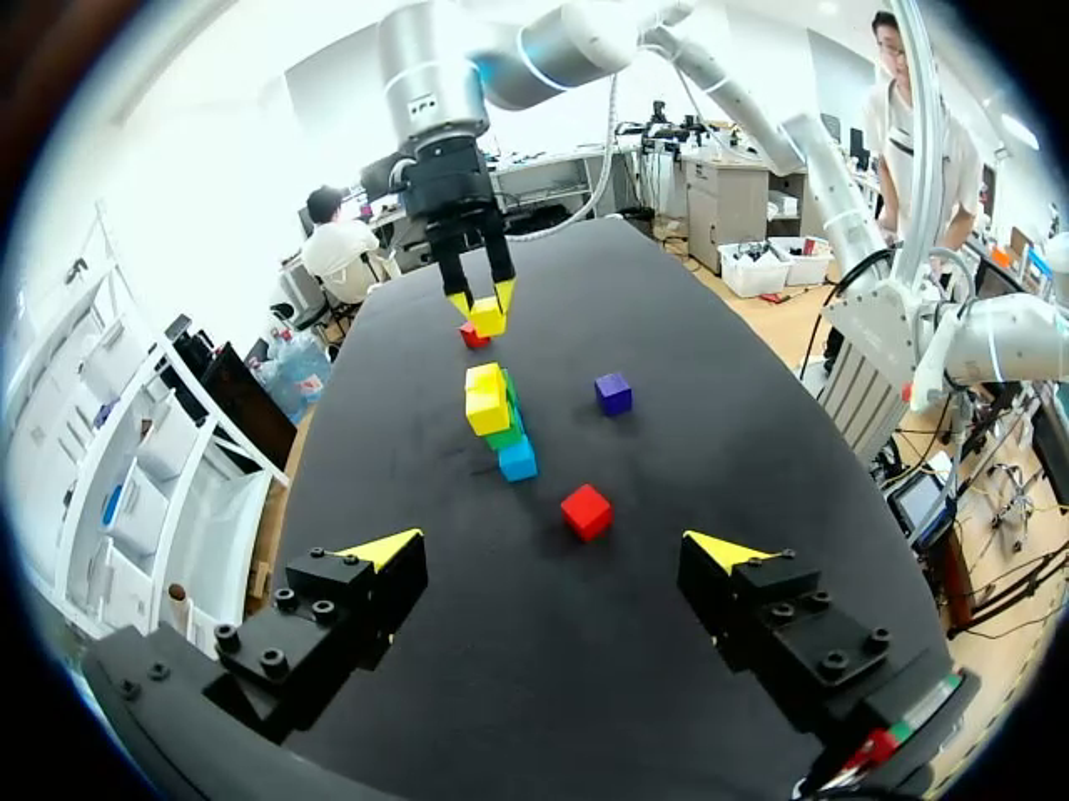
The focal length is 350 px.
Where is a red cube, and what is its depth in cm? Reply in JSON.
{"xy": [588, 513], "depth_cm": 27.2}
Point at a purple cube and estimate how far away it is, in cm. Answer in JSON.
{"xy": [613, 392], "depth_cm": 35.5}
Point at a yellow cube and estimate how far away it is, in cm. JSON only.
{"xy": [488, 317], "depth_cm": 35.5}
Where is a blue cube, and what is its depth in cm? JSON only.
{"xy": [518, 463], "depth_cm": 32.2}
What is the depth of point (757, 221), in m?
1.661
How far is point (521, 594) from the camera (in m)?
0.261
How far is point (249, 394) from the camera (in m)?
1.345
